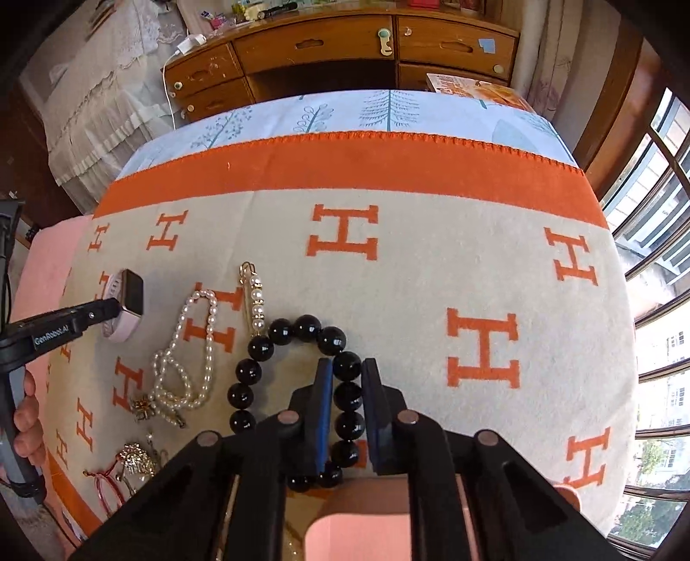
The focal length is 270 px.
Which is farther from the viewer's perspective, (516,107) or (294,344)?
(516,107)

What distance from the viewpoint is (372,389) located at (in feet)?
0.312

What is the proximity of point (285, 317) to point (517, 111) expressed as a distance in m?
0.356

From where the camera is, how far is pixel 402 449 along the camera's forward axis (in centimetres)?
6.8

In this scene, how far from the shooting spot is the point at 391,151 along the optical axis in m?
0.197

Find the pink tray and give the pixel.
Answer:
(358, 535)

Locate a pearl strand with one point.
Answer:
(190, 345)

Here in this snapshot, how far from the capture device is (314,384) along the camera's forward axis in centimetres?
9.8

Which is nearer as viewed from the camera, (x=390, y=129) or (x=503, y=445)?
(x=503, y=445)

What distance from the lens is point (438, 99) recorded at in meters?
0.230

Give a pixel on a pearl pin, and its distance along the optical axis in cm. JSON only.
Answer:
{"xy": [255, 298], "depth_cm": 16.1}

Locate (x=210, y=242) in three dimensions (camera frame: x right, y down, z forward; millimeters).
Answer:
(-108, -43, 187)

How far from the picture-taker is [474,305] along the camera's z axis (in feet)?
0.468

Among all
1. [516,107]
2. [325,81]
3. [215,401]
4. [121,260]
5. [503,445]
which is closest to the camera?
[503,445]

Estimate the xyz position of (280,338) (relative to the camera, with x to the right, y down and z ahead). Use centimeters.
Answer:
(-3.6, 2.2, 14.1)

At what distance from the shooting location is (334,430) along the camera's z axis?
0.418ft

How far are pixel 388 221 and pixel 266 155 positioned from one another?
14.3 cm

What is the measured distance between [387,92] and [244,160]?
187 mm

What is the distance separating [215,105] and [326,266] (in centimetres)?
102.1

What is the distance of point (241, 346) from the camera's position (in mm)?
153

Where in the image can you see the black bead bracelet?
[280,332]
